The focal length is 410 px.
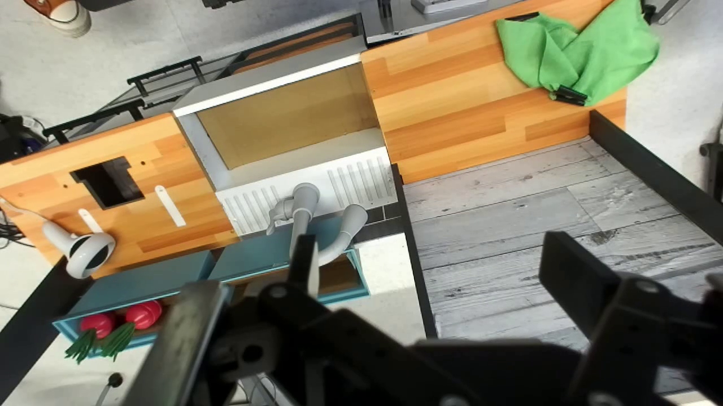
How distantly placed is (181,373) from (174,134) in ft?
2.367

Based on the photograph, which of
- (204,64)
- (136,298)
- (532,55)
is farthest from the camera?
(204,64)

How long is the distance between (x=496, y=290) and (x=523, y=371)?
0.462m

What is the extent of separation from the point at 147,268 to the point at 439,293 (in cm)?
61.4

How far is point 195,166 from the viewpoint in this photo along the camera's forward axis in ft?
2.488

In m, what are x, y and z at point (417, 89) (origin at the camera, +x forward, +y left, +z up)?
(0.680, -0.089, 0.189)

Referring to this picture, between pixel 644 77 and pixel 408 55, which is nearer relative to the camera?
pixel 408 55

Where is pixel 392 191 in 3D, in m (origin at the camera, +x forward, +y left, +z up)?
(0.788, -0.057, 0.025)

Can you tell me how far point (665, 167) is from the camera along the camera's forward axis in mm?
564

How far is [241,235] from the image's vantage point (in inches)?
33.14

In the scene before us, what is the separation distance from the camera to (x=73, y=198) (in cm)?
79.1

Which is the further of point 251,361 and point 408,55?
point 408,55

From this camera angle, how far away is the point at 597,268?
0.128m

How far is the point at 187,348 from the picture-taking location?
3.56 inches

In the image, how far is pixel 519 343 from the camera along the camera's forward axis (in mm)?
97

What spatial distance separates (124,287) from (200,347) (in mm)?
846

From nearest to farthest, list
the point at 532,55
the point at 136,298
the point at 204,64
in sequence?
the point at 532,55
the point at 136,298
the point at 204,64

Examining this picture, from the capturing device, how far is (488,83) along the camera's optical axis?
677 mm

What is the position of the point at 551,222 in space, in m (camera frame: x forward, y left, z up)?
(0.591, -0.268, -0.026)

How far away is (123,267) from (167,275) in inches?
6.17

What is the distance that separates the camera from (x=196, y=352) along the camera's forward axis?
8.9 cm

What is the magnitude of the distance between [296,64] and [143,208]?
408mm

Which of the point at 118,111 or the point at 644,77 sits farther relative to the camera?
the point at 644,77
